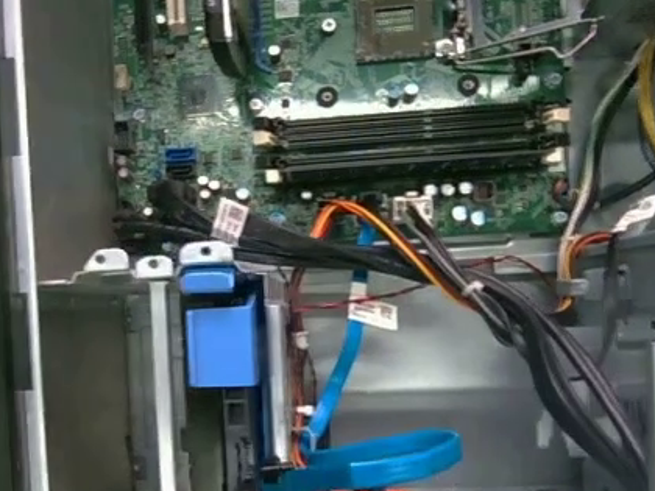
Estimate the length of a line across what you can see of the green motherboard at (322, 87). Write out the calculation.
True span ≈ 24.5 cm
Edge pixels: (116, 87), (565, 87)
Span in the image = 565 - 116 = 449 px
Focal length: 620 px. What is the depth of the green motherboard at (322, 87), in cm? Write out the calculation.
Depth = focal length * true span / span in the image = 620 * 24.5 / 449 = 33.8 cm
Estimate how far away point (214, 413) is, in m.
0.211
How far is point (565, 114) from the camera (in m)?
0.308
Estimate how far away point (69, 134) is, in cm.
27.9
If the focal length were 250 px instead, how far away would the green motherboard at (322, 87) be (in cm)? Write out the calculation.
Depth = focal length * true span / span in the image = 250 * 24.5 / 449 = 13.6 cm
